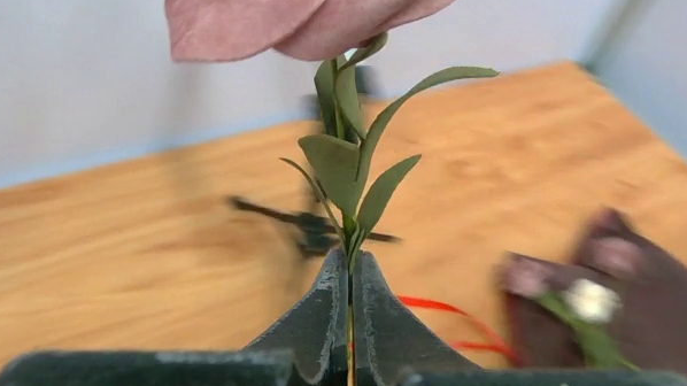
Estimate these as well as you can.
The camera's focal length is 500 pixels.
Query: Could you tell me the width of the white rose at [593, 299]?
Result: About 5.5 centimeters across.
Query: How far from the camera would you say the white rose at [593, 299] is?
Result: Maybe 51.8 centimeters.
